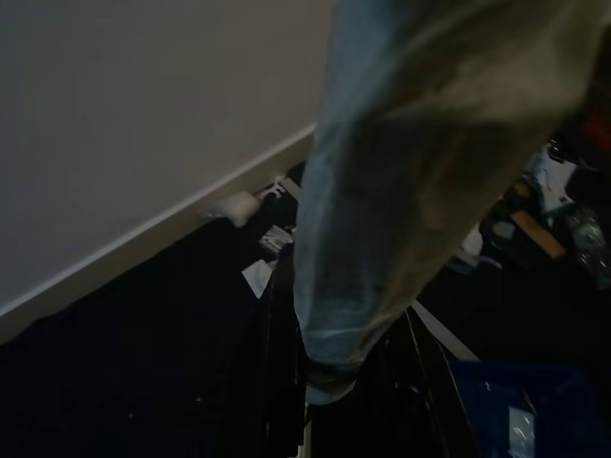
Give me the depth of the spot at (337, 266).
It's roughly 6.1 centimeters from the lens.
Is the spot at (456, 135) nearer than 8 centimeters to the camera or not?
Yep.
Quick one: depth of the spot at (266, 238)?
I'd say 82.0 centimeters.
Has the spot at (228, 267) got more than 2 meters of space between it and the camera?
Nope.
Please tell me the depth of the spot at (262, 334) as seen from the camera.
About 7.0 centimeters.
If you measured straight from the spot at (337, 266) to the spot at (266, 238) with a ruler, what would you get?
Best guess: 76.5 centimeters.
